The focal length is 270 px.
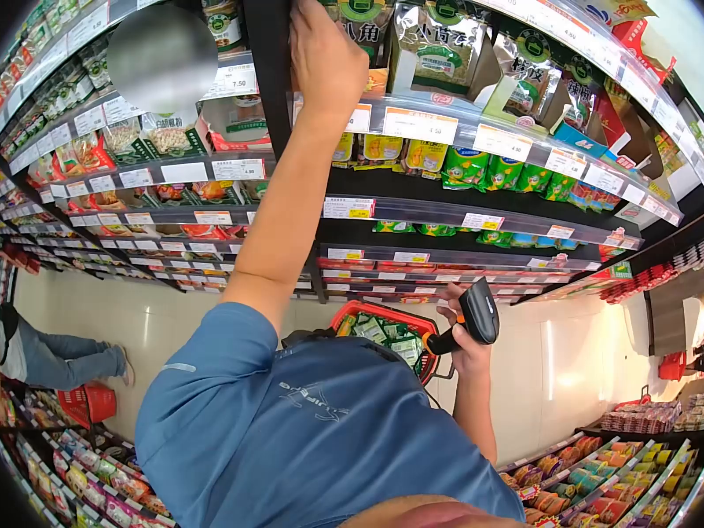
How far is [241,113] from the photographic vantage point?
382mm

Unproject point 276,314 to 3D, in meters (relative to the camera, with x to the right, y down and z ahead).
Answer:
(-0.095, 0.063, 0.326)

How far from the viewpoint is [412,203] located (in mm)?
514

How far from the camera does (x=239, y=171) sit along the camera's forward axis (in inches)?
15.72

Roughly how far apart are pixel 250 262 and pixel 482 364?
1.181 feet

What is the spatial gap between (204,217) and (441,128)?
526 mm

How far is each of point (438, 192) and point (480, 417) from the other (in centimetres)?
47.0

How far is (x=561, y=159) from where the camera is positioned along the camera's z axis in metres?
0.306

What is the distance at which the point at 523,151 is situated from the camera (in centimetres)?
31.1

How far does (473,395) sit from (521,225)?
0.567 meters

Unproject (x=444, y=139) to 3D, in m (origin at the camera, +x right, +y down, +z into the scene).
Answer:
(0.121, -0.164, 0.315)

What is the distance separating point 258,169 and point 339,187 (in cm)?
20.4

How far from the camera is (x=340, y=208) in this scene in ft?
1.696

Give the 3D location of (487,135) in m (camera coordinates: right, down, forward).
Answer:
(0.182, -0.173, 0.303)

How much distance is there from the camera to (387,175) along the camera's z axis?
1.805 ft

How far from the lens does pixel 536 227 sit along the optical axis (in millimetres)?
708

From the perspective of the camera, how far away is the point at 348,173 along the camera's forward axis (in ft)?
1.770

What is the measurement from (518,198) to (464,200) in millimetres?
154
